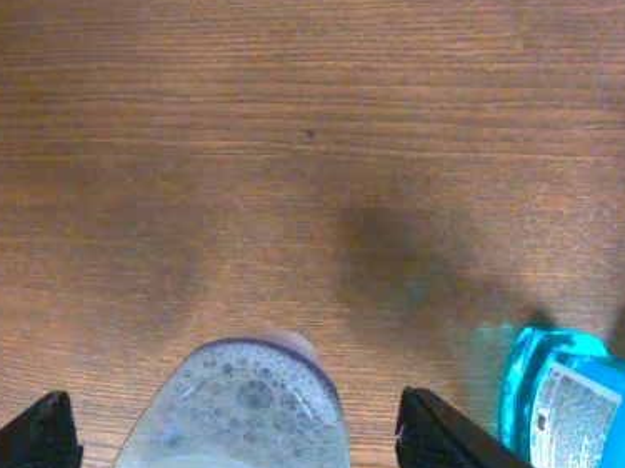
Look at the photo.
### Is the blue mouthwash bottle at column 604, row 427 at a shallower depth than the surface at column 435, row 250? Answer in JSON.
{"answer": true}

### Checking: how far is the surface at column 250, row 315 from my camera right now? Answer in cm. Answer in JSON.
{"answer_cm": 26.9}

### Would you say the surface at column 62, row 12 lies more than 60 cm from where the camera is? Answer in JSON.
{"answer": false}

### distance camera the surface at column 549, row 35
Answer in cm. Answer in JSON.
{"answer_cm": 26.7}

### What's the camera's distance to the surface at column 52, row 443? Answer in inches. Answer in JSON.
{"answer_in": 3.1}

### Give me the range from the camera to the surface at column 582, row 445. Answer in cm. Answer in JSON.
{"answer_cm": 17.6}

